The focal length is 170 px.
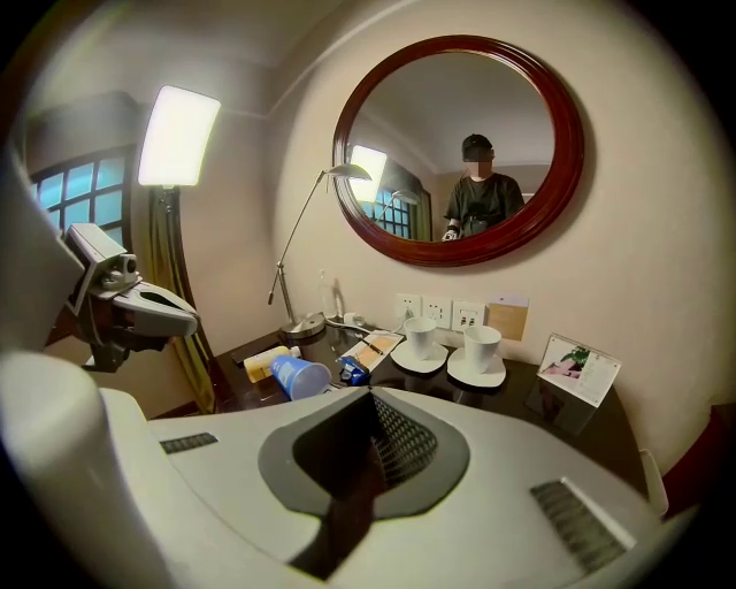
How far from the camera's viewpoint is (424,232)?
46.2 centimetres

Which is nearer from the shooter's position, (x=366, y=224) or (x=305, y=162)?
(x=366, y=224)

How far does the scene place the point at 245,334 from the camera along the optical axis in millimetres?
1052

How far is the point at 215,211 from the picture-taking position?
0.809 meters

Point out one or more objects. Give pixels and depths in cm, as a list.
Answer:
- cup (298,376): 29.5 cm
- wrapper (354,372): 38.2 cm

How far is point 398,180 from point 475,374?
0.571 m

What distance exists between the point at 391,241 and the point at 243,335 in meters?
1.161

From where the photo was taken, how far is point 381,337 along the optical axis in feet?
1.891

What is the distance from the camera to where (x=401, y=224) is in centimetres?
49.9

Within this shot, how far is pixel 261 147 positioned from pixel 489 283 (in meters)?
1.600

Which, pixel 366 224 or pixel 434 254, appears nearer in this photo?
pixel 434 254

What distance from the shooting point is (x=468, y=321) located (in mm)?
446

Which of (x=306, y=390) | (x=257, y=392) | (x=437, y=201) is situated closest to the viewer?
(x=306, y=390)

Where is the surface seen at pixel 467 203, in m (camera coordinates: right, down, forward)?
(0.246, -0.233, 0.370)

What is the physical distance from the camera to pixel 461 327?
1.512 ft

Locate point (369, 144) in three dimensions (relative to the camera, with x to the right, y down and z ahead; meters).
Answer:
(0.003, -0.524, 0.487)

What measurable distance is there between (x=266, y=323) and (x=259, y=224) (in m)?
0.707

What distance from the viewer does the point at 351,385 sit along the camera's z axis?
1.228ft
